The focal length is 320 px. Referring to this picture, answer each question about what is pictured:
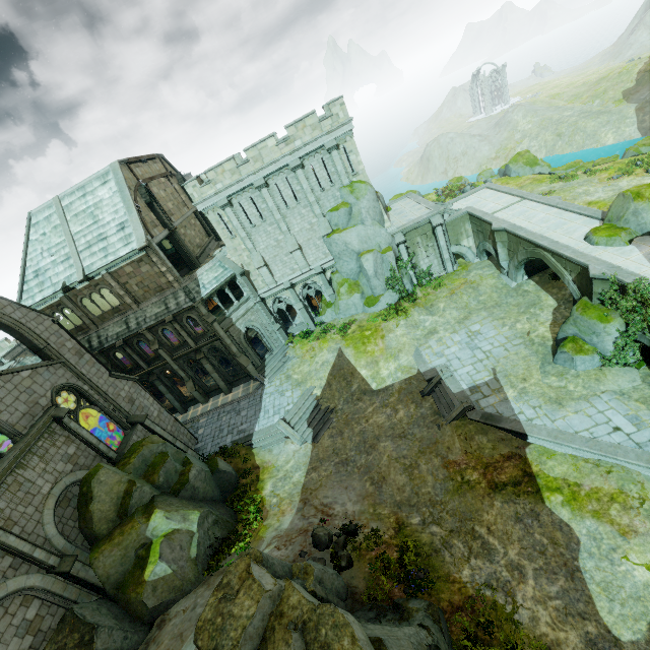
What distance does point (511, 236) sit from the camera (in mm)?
23391

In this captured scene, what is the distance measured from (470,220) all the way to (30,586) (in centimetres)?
3600

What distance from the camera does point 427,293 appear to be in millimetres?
29750

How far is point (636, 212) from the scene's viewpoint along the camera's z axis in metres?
16.9

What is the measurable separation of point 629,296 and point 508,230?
10.2 m

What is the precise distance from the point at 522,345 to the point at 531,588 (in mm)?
12934

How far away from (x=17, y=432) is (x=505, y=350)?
27600mm

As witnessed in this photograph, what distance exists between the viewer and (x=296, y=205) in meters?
27.4

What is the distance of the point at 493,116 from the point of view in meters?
79.8

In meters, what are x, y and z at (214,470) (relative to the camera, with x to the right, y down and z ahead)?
(-7.24, 9.57, 21.34)

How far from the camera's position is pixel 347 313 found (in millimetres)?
30703

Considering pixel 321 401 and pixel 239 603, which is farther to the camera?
pixel 321 401

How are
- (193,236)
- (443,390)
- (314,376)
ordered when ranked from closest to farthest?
(443,390) < (314,376) < (193,236)

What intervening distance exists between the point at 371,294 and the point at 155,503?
21884 millimetres

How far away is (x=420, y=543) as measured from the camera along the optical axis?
15930 millimetres

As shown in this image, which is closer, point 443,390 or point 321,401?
point 443,390

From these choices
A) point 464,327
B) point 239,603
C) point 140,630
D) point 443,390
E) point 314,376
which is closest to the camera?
point 239,603

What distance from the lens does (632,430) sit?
14.7 metres

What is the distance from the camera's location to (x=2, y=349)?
50.7m

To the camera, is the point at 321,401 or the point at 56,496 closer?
the point at 56,496

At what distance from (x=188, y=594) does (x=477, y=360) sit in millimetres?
20357

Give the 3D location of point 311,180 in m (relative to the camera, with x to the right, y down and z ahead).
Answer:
(-1.12, -11.80, 26.50)

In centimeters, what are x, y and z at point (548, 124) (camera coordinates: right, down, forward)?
(4300, -3852, 6241)
